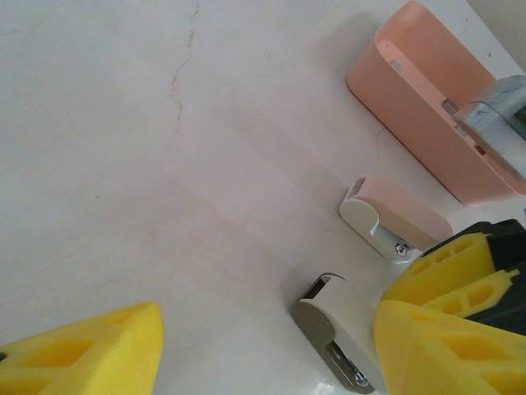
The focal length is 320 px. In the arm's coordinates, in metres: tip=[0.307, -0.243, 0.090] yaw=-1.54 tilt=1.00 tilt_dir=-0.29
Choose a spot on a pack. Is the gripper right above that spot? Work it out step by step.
Pack: at (495, 119)
Spot straight below the gripper: (200, 335)
Error right in the image: about 0.067 m
Error up in the image: about 0.062 m
Image right, in the arm's axes = (cos(yaw), sin(yaw)) = (cos(-1.54), sin(-1.54)) = (0.031, -1.000)
Image up, in the arm's axes = (-sin(yaw), cos(yaw)) = (1.000, 0.031)
Move = error right * image right + error up * image up = 0.067 * (0.031, -1.000) + 0.062 * (1.000, 0.031) = (0.064, -0.065) m
New position = tip + move = (0.307, -0.243) + (0.064, -0.065) = (0.371, -0.308) m
Distance to move = sqrt(0.064^2 + (-0.065)^2) = 0.091 m
Lined up (within 0.02 m)? 0.091 >= 0.02, so no
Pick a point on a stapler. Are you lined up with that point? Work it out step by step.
Stapler: at (341, 321)
Spot straight below the gripper: (200, 335)
Error right in the image: about 0.063 m
Error up in the image: about 0.006 m
Image right, in the arm's axes = (cos(yaw), sin(yaw)) = (cos(-1.54), sin(-1.54)) = (0.031, -1.000)
Image up, in the arm's axes = (-sin(yaw), cos(yaw)) = (1.000, 0.031)
Move = error right * image right + error up * image up = 0.063 * (0.031, -1.000) + 0.006 * (1.000, 0.031) = (0.008, -0.063) m
New position = tip + move = (0.307, -0.243) + (0.008, -0.063) = (0.315, -0.306) m
Distance to move = sqrt(0.008^2 + (-0.063)^2) = 0.064 m
Lined up (within 0.02 m)? 0.064 >= 0.02, so no
